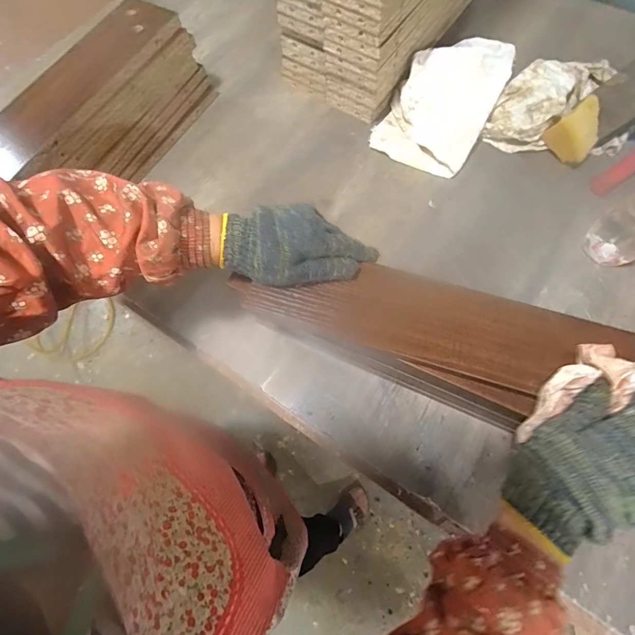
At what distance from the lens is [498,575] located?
266mm

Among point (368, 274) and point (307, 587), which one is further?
point (307, 587)

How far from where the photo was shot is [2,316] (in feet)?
0.881

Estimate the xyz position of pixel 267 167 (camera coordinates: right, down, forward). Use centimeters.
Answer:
(-7.4, -22.2, 55.7)

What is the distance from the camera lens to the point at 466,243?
0.487 metres

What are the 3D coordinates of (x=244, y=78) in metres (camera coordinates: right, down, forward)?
(-0.119, -0.387, 0.611)

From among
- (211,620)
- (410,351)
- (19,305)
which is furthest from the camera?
(410,351)

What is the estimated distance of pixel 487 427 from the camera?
41.3cm

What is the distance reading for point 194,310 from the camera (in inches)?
18.97

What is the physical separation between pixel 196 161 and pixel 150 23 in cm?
16.7

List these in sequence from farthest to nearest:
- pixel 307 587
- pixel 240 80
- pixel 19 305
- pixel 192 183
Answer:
1. pixel 307 587
2. pixel 240 80
3. pixel 192 183
4. pixel 19 305

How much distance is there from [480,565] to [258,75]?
0.697 m

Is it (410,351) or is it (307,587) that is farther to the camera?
(307,587)

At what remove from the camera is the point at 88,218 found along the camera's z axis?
29.5 centimetres

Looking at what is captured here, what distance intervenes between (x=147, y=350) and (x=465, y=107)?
1244mm

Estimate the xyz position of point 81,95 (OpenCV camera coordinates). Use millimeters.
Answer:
(-279, -263, 447)

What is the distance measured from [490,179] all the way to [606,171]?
0.156 metres

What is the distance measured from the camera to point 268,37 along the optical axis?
2.064ft

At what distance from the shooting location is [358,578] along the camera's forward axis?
3.502ft

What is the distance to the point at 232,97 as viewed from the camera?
60.2 centimetres

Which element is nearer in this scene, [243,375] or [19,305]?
[19,305]

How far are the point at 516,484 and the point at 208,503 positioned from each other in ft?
0.774

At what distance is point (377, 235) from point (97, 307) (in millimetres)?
1278
